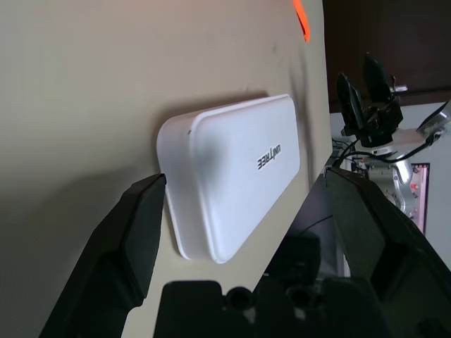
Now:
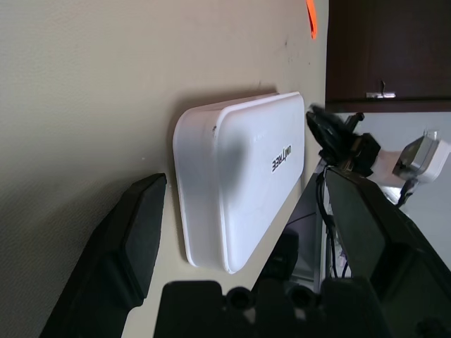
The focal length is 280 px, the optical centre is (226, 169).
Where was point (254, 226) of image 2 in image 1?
[241, 227]
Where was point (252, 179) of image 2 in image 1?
[234, 184]
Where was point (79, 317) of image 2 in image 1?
on the gripper
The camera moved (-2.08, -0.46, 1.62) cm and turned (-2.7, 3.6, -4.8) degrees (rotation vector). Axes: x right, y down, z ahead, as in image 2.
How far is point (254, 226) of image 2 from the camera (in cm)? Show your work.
Same point in image 1: (241, 227)
Lens distortion: small
Without the rotation = (241, 227) rotated by (2.7, -3.6, 4.8) degrees = (219, 214)
Parallax in x = 219 - 254 = -35 px
Pixels from centre = 219 - 226 = -7 px
Depth = (focal length * move right - pixels from centre * move ahead) / parallax = (280 * (-2.08) - (-7) * 1.62) / (-35) = (-582.4 - (-11.34)) / (-35) = -571.06 / (-35) = 16.3 cm
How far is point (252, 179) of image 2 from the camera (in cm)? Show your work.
Same point in image 1: (234, 184)
Lens distortion: small
Without the rotation = (234, 184) rotated by (2.7, -3.6, 4.8) degrees = (216, 171)
Parallax in x = 216 - 252 = -36 px
Pixels from centre = 216 - 226 = -10 px
Depth = (focal length * move right - pixels from centre * move ahead) / parallax = (280 * (-2.08) - (-10) * 1.62) / (-36) = (-582.4 - (-16.2)) / (-36) = -566.2 / (-36) = 15.7 cm
